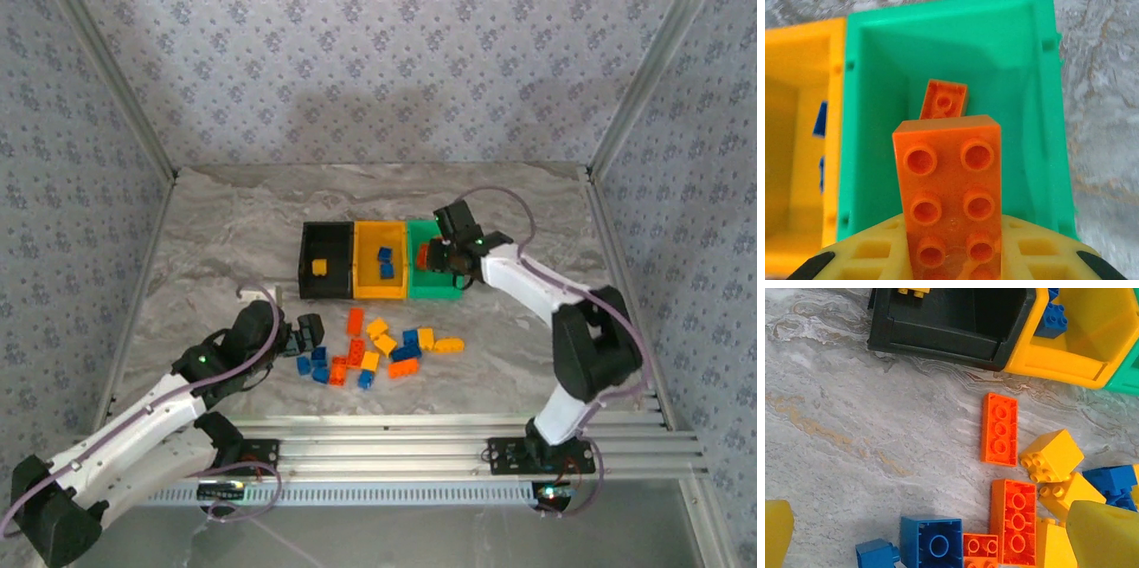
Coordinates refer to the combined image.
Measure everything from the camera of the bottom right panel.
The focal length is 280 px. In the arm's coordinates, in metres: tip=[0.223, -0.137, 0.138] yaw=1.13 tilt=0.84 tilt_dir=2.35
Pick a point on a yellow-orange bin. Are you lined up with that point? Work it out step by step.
Yellow-orange bin: pixel (1091, 307)
Spot straight below the gripper: (869, 510)
Offset right in the image ~ 0.215 m
Offset up in the image ~ 0.207 m
Image right, in the arm's axes = (cos(yaw), sin(yaw)) = (cos(1.13), sin(1.13)) = (0.427, 0.904)
Image up, in the arm's axes = (-sin(yaw), cos(yaw)) = (-0.904, 0.427)
Move = offset right * image right + offset up * image up = 0.215 * (0.427, 0.904) + 0.207 * (-0.904, 0.427) = (-0.095, 0.283) m
Target = tip + move = (0.223, -0.137) + (-0.095, 0.283) = (0.128, 0.146) m
Length of the move = sqrt((-0.095)**2 + 0.283**2) = 0.299 m
Lined up (within 0.02 m)? 0.299 >= 0.02, so no
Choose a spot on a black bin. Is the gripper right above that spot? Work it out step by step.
Black bin: pixel (943, 338)
Spot straight below the gripper: (869, 510)
Offset right in the image ~ 0.043 m
Offset up in the image ~ 0.130 m
Image right, in the arm's axes = (cos(yaw), sin(yaw)) = (cos(1.13), sin(1.13)) = (0.427, 0.904)
Image up, in the arm's axes = (-sin(yaw), cos(yaw)) = (-0.904, 0.427)
Move = offset right * image right + offset up * image up = 0.043 * (0.427, 0.904) + 0.130 * (-0.904, 0.427) = (-0.099, 0.094) m
Target = tip + move = (0.223, -0.137) + (-0.099, 0.094) = (0.124, -0.043) m
Length of the move = sqrt((-0.099)**2 + 0.094**2) = 0.137 m
Lined up (within 0.02 m)? 0.137 >= 0.02, so no
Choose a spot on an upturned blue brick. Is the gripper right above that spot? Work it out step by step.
Upturned blue brick: pixel (932, 544)
Spot straight below the gripper: (869, 510)
Offset right in the image ~ 0.038 m
Offset up in the image ~ -0.021 m
Image right, in the arm's axes = (cos(yaw), sin(yaw)) = (cos(1.13), sin(1.13)) = (0.427, 0.904)
Image up, in the arm's axes = (-sin(yaw), cos(yaw)) = (-0.904, 0.427)
Move = offset right * image right + offset up * image up = 0.038 * (0.427, 0.904) + (-0.021) * (-0.904, 0.427) = (0.035, 0.025) m
Target = tip + move = (0.223, -0.137) + (0.035, 0.025) = (0.258, -0.112) m
Length of the move = sqrt(0.035**2 + 0.025**2) = 0.043 m
Lined up (within 0.02 m)? 0.043 >= 0.02, so no
